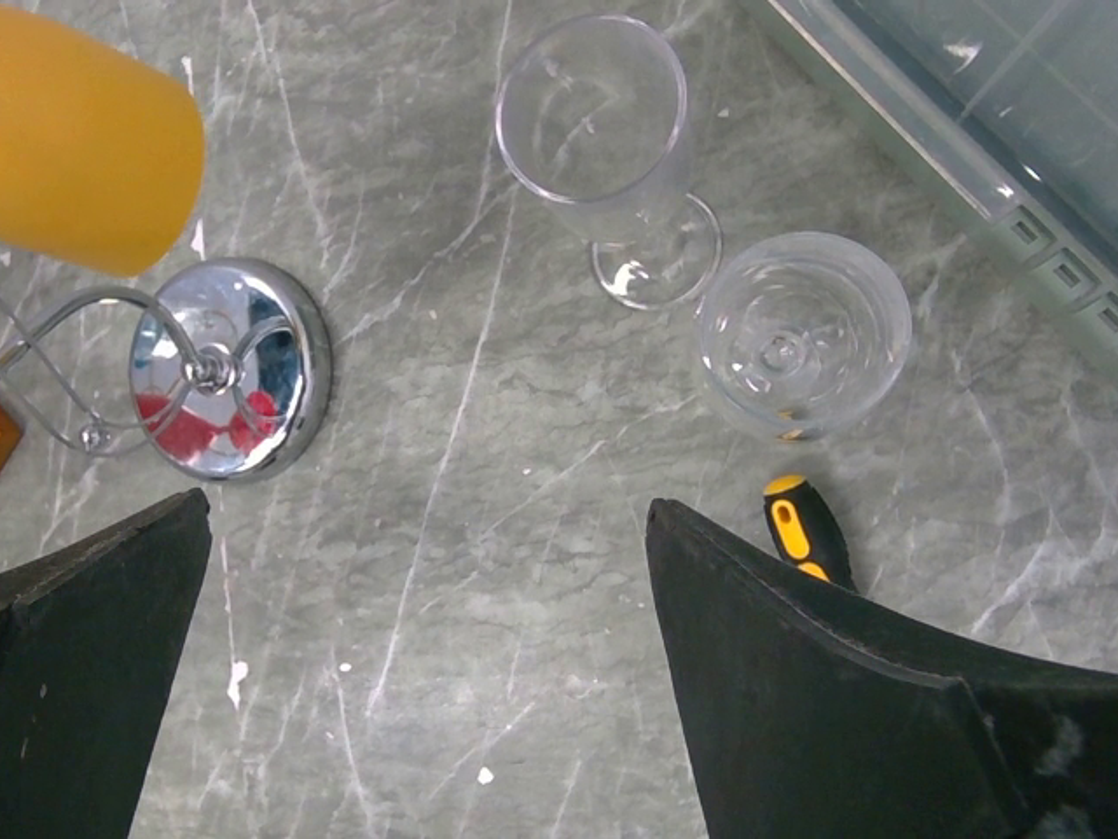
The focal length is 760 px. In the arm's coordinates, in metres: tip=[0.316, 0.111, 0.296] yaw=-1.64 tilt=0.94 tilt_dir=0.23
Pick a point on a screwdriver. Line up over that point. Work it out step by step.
Screwdriver: at (800, 520)
Going straight down, the gripper lands at: (637, 455)
Offset right in the image ≈ 0.080 m
Offset up in the image ≈ -0.029 m
Image right, in the arm's axes = (cos(yaw), sin(yaw)) = (cos(-1.64), sin(-1.64)) = (-0.069, -0.998)
Image up, in the arm's axes = (-sin(yaw), cos(yaw)) = (0.998, -0.069)
Move = offset right · image right + offset up · image up = 0.080 · (-0.069, -0.998) + (-0.029) · (0.998, -0.069) = (-0.034, -0.078) m
Target = tip + move = (0.316, 0.111) + (-0.034, -0.078) = (0.282, 0.033) m
Distance to move = √((-0.034)² + (-0.078)²) = 0.085 m
Lined up before the move (within 0.02 m)? 0.085 ≥ 0.02, so no
